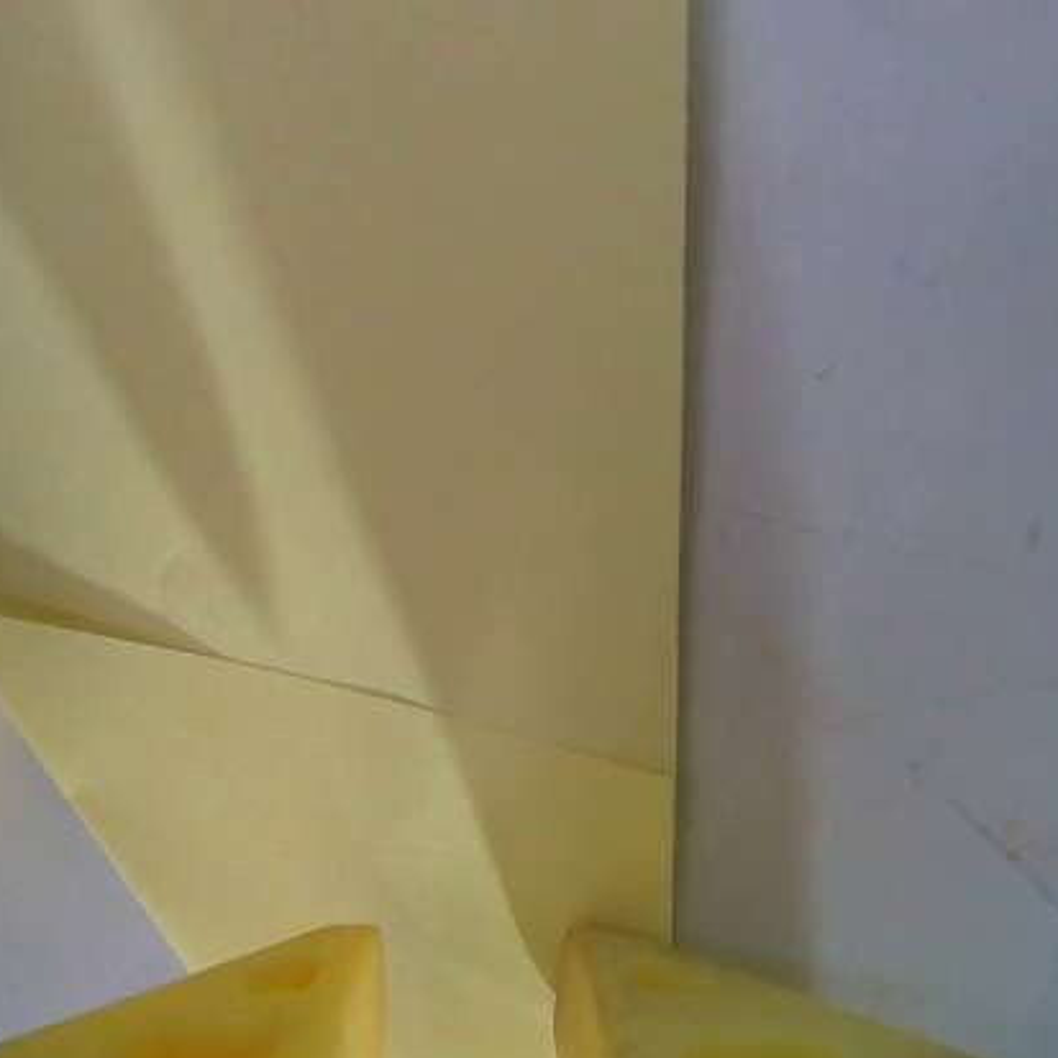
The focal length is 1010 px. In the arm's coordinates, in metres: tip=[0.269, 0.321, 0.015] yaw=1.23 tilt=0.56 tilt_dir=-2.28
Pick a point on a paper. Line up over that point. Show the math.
Paper: at (265, 805)
Spot straight below the gripper: (504, 952)
Gap right in the picture: about -0.029 m
Gap up in the picture: about 0.008 m
Picture right, in the arm's axes = (cos(yaw), sin(yaw)) = (cos(1.23), sin(1.23)) = (0.334, 0.942)
Picture up, in the arm's axes = (-sin(yaw), cos(yaw)) = (-0.942, 0.334)
Move = gap right * picture right + gap up * picture up = -0.029 * (0.334, 0.942) + 0.008 * (-0.942, 0.334) = (-0.017, -0.025) m
New position = tip + move = (0.269, 0.321) + (-0.017, -0.025) = (0.252, 0.296) m
Length of the move = sqrt((-0.017)^2 + (-0.025)^2) = 0.030 m
Lined up already (within 0.02 m)? 0.030 >= 0.02, so no
